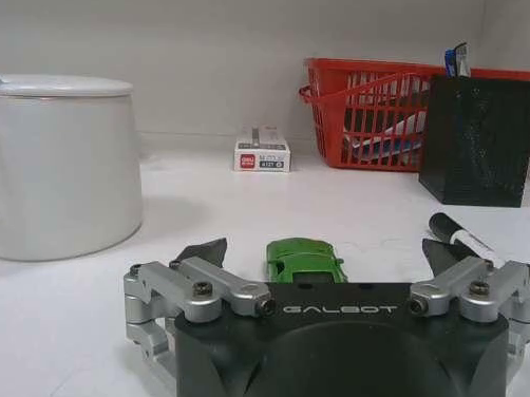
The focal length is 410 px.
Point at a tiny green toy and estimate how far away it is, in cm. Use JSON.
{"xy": [305, 260], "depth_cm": 20.3}
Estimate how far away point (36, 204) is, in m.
0.217
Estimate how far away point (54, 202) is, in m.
0.220
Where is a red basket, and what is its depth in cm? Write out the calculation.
Location: (385, 123)
Edges: (366, 168), (373, 61)
Apparent size = sqrt((373 - 366)**2 + (168 - 61)**2) = 107 px
True size ~ 11.4 cm
Depth = focal length * true size / apparent size = 410 * 11.4 / 107 = 43.7 cm
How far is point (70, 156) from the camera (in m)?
0.217
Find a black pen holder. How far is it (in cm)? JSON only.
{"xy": [479, 142], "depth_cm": 34.7}
